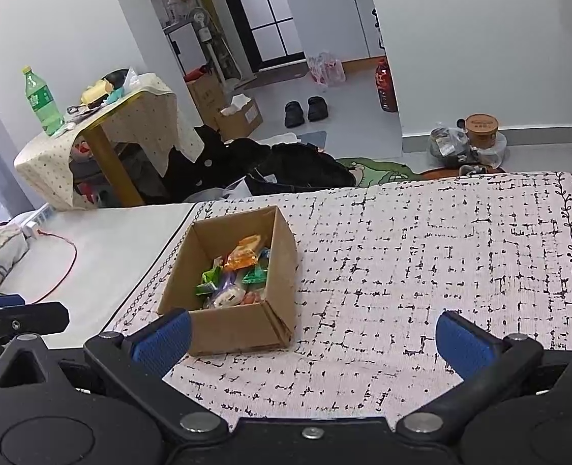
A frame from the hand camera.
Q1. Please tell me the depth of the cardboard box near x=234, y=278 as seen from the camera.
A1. The depth is 53.8 centimeters.

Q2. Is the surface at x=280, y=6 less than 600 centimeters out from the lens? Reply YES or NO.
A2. YES

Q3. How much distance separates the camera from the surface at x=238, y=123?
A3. Roughly 219.2 centimeters.

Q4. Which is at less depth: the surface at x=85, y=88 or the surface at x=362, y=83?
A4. Should be the surface at x=85, y=88.

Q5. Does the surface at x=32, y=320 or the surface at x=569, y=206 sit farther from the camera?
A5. It would be the surface at x=569, y=206.

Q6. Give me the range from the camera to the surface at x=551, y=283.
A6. The depth is 39.4 centimeters.

